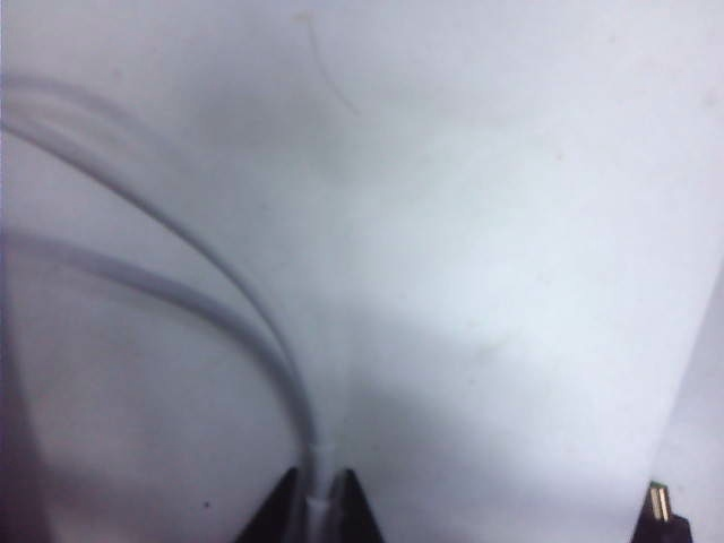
Query: Estimate the real-world distance between point (345, 385) and point (13, 315). Answer in metres. Reply in plain English.
Result: Straight-line distance, point (345, 385) to point (13, 315): 0.075 m.
Query: Report the point-to-point distance between point (507, 132) and point (294, 431). Answer in metres. Reply in plain English.
Result: In the real scene, point (507, 132) and point (294, 431) are separated by 0.073 m, point to point.
Query: Depth estimate for point (507, 132), please. Answer in metres. Reply in plain English.
Result: Point (507, 132) lies at roughly 0.099 m from the camera.
Query: Does point (427, 207) lie beyond 0.2 m of the camera?
Result: nope
Query: From where this photo was taken, how far away is point (501, 508), in metres? Reply in plain English.
Result: Along the camera's viewing axis, point (501, 508) is 0.101 m out.
Query: distance camera point (345, 385)
Answer in metres. Reply in plain English.
Result: The distance from the camera to point (345, 385) is 0.104 m.
Query: So how far away from us is point (70, 180) in this picture, in metres? Reply in plain English.
Result: The depth of point (70, 180) is 0.110 m.
Query: what depth is point (13, 315) at
Answer in metres. Reply in plain English.
Result: The depth of point (13, 315) is 0.113 m.
